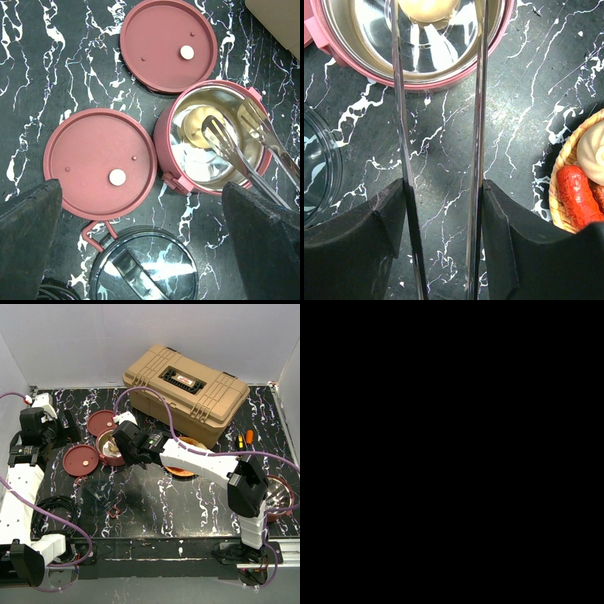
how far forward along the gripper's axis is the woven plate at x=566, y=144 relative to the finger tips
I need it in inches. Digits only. 3.4
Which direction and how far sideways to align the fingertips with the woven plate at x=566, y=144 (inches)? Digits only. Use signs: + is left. -4.4
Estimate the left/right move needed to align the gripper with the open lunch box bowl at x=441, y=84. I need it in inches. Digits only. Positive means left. +0.1
